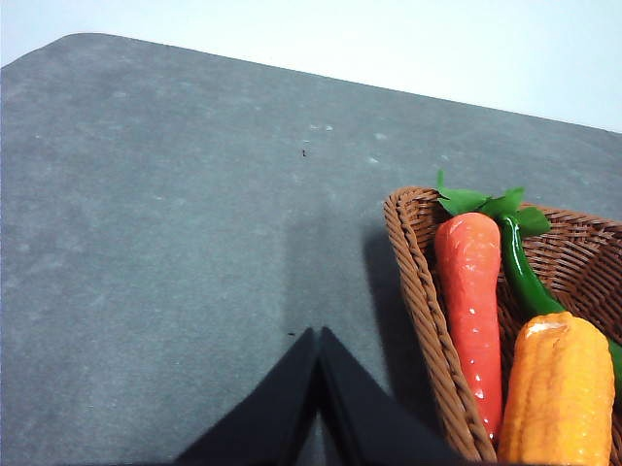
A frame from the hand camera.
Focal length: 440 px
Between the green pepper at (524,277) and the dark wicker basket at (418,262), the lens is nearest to the dark wicker basket.
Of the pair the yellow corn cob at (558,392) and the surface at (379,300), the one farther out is the surface at (379,300).
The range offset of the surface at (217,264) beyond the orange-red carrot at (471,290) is 5 centimeters.
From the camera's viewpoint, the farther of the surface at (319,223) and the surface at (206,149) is the surface at (206,149).
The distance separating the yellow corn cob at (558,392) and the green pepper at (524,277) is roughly 11 centimeters.
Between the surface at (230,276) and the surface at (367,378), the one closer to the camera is the surface at (367,378).
